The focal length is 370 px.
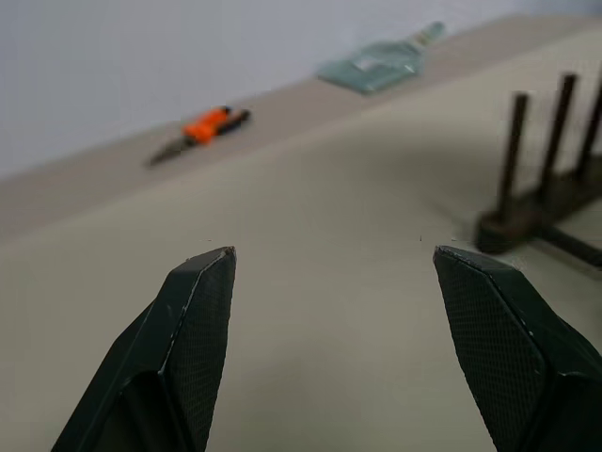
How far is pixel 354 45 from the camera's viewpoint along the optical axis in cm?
65.8

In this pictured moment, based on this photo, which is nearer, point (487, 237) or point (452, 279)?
point (452, 279)

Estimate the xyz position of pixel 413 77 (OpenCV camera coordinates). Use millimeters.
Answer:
(174, -235, 578)

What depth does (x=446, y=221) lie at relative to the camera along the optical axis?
27.2 cm

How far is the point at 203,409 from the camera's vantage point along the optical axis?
0.073m

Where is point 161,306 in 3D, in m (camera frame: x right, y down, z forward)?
(-0.026, 0.015, 0.069)

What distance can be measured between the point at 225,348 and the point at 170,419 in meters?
0.029

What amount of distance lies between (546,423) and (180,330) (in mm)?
64

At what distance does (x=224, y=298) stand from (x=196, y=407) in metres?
0.029

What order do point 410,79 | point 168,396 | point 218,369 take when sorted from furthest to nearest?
point 410,79 → point 218,369 → point 168,396

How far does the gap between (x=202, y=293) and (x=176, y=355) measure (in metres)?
0.016

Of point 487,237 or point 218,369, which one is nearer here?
point 218,369

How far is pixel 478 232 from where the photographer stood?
24.7 centimetres

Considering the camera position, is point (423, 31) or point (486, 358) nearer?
point (486, 358)

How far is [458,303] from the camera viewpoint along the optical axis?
92mm

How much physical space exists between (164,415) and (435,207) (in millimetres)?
263

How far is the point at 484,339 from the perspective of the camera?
7.7 cm

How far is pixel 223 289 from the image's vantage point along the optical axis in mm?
93

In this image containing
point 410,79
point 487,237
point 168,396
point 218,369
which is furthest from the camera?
point 410,79

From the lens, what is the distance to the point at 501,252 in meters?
0.237

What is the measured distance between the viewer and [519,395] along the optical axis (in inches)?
2.59

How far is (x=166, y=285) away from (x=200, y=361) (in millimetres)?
16

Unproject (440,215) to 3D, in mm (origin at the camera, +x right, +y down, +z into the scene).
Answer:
(104, -9, 279)
